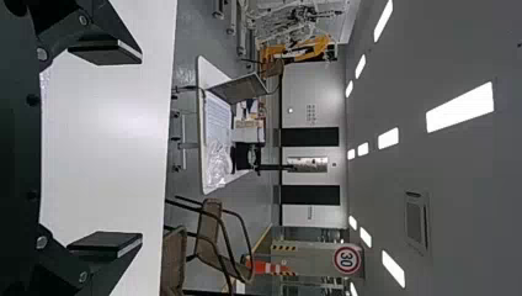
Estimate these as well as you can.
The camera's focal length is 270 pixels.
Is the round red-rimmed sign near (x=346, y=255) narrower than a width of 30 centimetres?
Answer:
no
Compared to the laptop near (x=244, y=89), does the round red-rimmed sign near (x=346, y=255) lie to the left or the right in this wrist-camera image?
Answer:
right
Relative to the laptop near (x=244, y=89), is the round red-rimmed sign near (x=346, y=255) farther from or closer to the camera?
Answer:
farther
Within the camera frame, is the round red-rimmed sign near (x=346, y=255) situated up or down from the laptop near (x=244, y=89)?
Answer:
down
